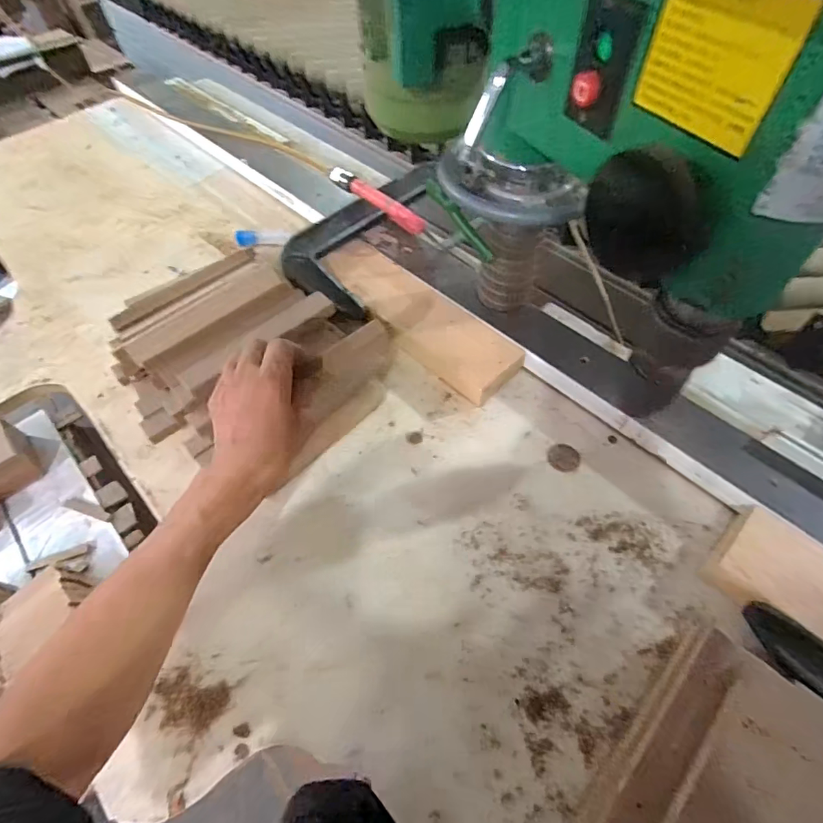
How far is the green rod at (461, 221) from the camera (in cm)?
47.4
